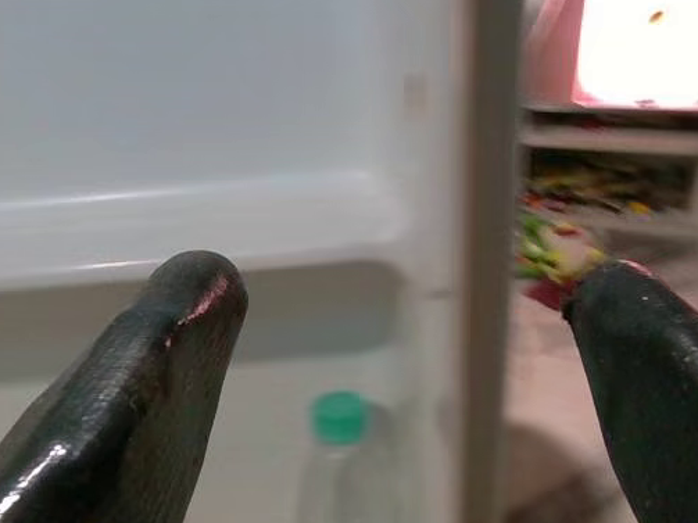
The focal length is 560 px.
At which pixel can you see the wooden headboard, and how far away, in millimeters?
Not visible
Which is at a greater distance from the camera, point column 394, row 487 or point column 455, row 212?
Point column 394, row 487
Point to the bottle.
column 346, row 505
